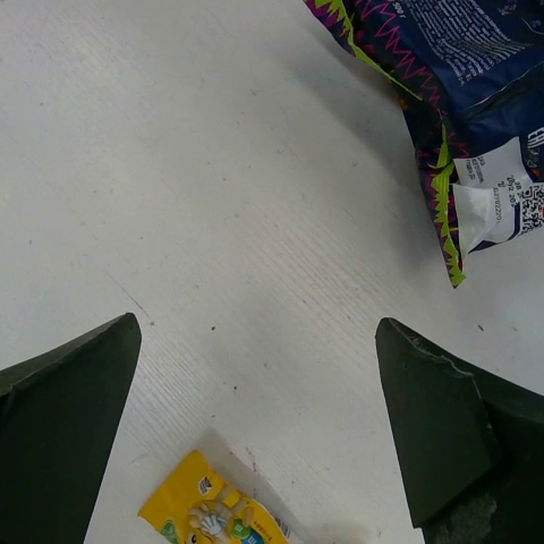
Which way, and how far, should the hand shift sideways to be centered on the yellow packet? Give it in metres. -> 0.036 meters left
